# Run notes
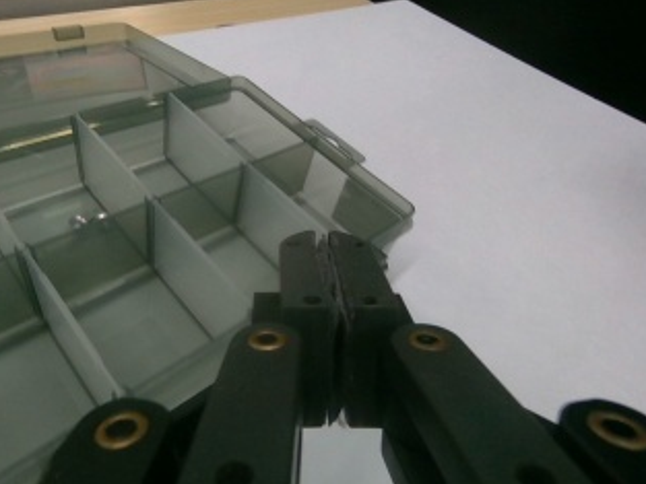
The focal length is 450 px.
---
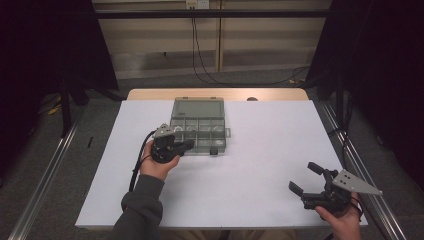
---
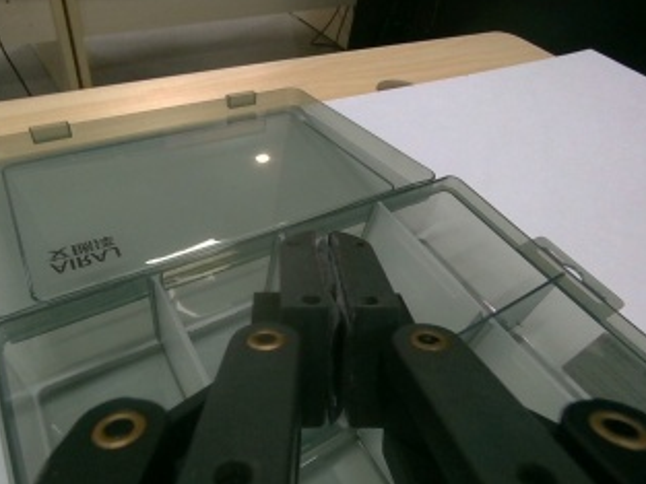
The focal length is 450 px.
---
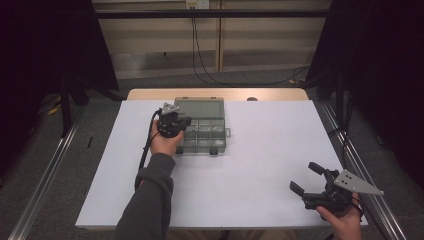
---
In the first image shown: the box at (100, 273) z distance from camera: 172 mm
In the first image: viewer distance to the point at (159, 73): 292 mm
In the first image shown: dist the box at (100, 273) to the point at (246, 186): 74 mm
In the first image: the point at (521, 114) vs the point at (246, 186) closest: the point at (246, 186)
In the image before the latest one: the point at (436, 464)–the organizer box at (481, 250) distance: 161 mm
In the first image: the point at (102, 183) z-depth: 195 mm
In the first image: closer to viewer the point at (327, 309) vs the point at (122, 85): the point at (327, 309)
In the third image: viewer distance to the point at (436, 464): 61 mm
